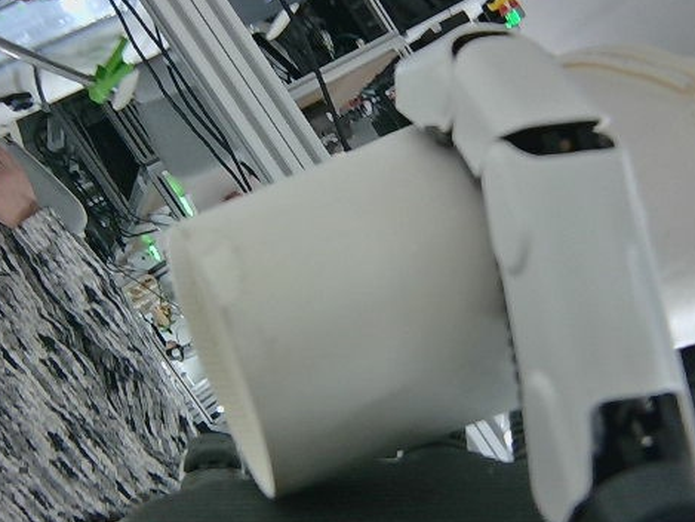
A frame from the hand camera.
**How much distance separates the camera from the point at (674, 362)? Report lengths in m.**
0.080 m

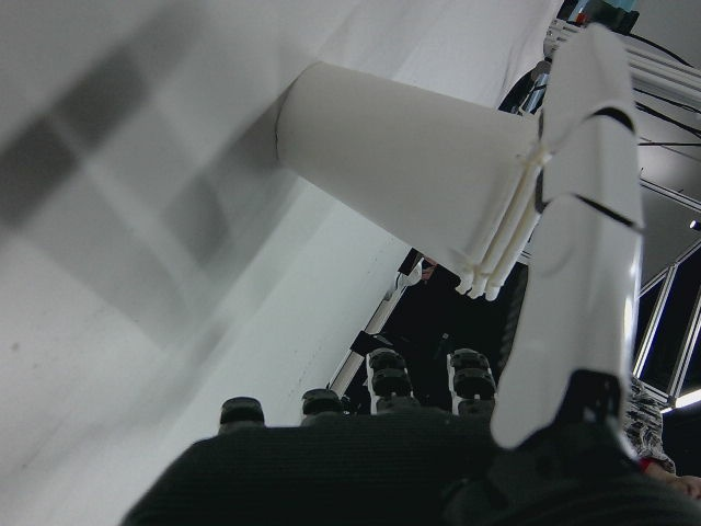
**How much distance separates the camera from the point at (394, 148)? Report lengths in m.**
0.193 m

